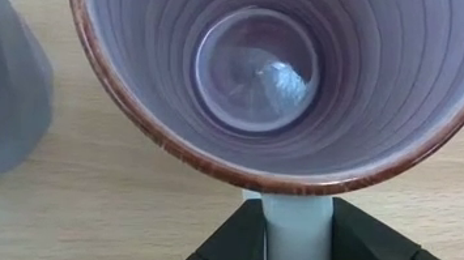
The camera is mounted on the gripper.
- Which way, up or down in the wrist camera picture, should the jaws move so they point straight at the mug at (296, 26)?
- Up.
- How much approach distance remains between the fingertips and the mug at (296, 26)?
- 6.2 cm.
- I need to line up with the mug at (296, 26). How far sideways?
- Right: 0.6 cm.
